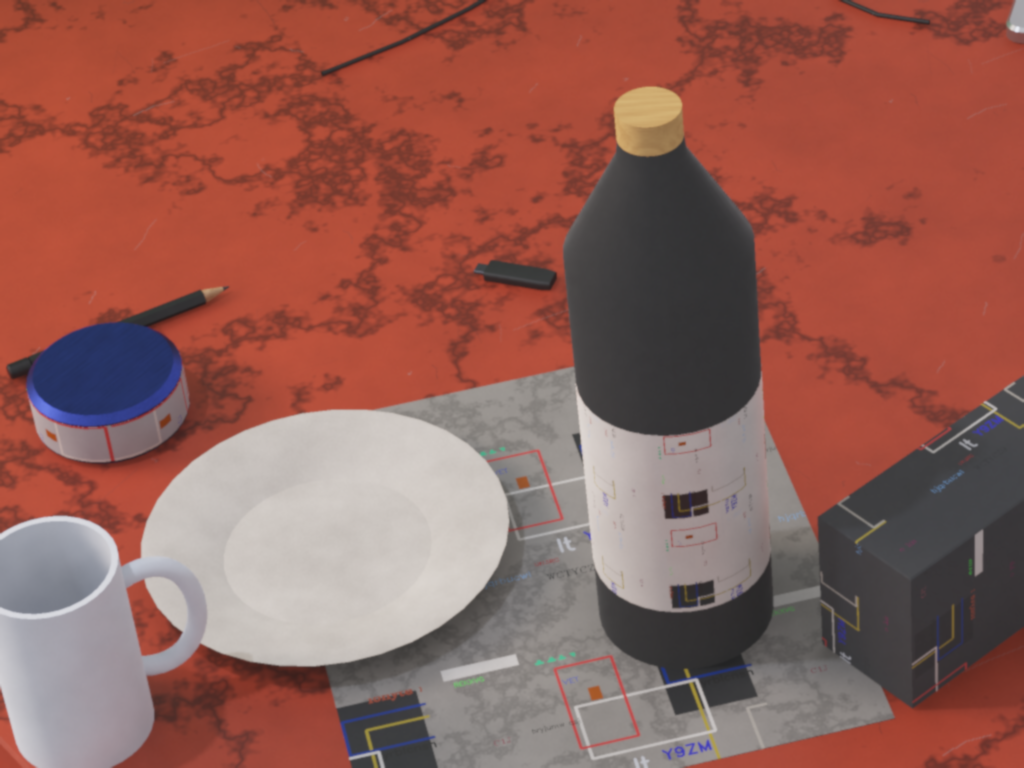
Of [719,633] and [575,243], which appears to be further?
[719,633]

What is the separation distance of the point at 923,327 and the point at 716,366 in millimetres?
329

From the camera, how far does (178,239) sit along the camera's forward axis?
1.93m

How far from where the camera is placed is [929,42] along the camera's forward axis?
2010 mm

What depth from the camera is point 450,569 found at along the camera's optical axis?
5.523 ft

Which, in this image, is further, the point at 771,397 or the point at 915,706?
the point at 771,397

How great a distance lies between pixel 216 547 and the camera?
5.637 ft

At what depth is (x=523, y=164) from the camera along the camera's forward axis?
6.410 ft

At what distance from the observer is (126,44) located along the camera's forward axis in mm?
2085

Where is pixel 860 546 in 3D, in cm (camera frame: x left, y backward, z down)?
(-16.4, -156.0, 7.7)

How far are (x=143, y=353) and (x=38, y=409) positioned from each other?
2.58 inches

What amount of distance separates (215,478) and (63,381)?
0.11 m

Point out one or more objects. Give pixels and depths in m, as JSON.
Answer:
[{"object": "plug", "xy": [517, 275], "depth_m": 1.865}, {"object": "plate", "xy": [329, 536], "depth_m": 1.720}]

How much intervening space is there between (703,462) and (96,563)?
30.2 cm

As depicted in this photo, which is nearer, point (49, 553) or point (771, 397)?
point (49, 553)

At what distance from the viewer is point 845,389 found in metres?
1.78

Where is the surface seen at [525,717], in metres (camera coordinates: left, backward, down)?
(-0.007, -1.616, 0.163)

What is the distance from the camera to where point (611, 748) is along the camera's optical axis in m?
1.59
